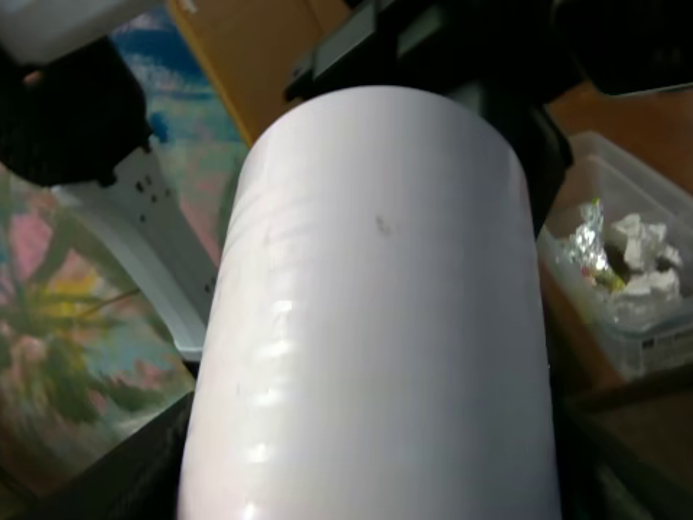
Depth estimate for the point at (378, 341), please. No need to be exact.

About 0.06 meters

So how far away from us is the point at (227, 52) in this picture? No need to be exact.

About 0.83 meters

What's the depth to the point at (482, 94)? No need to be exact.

About 0.13 meters

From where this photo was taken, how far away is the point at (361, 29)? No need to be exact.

About 0.14 meters

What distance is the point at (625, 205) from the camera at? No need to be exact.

About 0.56 meters

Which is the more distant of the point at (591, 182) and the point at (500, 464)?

The point at (591, 182)

